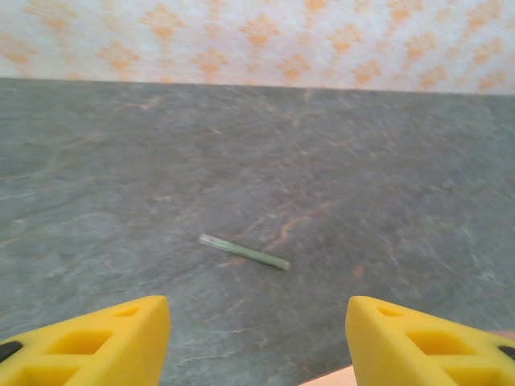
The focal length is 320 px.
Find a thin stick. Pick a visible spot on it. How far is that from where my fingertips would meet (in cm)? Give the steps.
Where the fingertips would meet: at (257, 310), depth ~ 9.4 cm
Thin stick: at (243, 252), depth ~ 41.0 cm
Forward = object depth - fingertip depth = 41.0 - 9.4 = 31.6 cm
Right of the fingertips ~ -1.4 cm
Down from the fingertips ~ 4.1 cm
Total distance = sqrt(forward**2 + right**2 + down**2) = sqrt(31.6**2 + (-1.4)**2 + 4.1**2) = 31.9 cm
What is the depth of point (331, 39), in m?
0.509
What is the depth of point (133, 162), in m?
0.445
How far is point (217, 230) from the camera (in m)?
0.421
